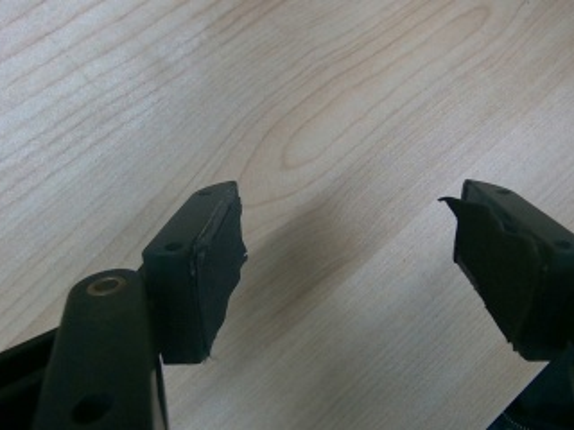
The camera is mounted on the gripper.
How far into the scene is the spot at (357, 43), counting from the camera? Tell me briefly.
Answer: Approximately 14.6 centimetres.
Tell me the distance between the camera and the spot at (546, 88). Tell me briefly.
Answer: It's roughly 15.2 centimetres from the lens.
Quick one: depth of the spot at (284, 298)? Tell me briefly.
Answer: Its depth is about 14.2 centimetres.
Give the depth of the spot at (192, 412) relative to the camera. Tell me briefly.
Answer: Roughly 13.9 centimetres from the viewpoint.
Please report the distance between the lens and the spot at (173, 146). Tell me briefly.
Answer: About 14.0 centimetres from the camera.
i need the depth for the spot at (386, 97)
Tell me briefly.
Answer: About 14.6 centimetres.
